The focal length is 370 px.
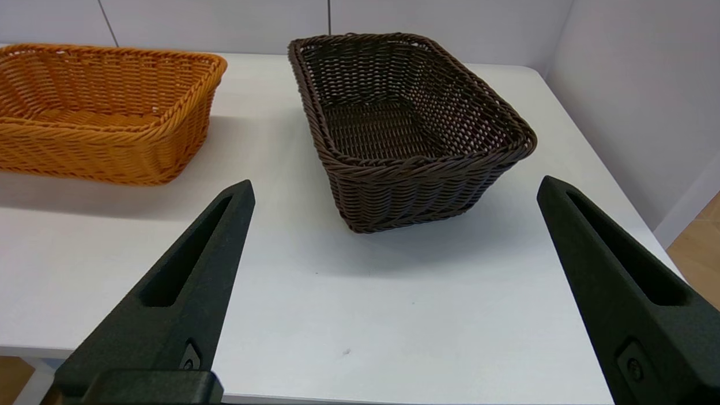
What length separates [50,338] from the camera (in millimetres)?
259

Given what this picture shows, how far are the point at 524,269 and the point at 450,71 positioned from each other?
0.233m

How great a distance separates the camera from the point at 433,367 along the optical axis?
0.250m

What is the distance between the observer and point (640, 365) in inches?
3.00

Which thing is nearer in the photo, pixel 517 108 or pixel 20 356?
pixel 20 356

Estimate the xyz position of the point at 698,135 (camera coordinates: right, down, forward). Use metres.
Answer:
(0.322, -0.064, 0.352)

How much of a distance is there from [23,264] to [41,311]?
0.062m

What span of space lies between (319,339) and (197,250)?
19.1cm

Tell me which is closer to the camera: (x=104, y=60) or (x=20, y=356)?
(x=20, y=356)

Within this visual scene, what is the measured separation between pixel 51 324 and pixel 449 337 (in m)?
0.288

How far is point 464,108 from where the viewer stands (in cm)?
39.7

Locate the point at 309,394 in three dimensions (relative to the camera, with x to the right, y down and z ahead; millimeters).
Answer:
(-32, 122, 235)

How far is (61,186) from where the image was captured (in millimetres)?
386

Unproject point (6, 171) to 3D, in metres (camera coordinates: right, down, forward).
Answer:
(-0.380, -0.033, 0.399)

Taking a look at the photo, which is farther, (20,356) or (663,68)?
(663,68)

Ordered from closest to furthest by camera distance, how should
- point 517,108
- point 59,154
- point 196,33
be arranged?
point 59,154 < point 517,108 < point 196,33

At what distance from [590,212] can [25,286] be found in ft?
1.262

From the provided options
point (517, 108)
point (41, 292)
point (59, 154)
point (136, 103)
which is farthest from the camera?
point (517, 108)

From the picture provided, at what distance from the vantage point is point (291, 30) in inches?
25.50

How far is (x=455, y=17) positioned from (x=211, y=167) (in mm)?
470

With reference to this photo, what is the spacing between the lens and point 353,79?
49.2 cm

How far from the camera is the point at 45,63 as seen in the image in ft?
1.499

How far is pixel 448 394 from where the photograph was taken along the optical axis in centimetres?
23.7
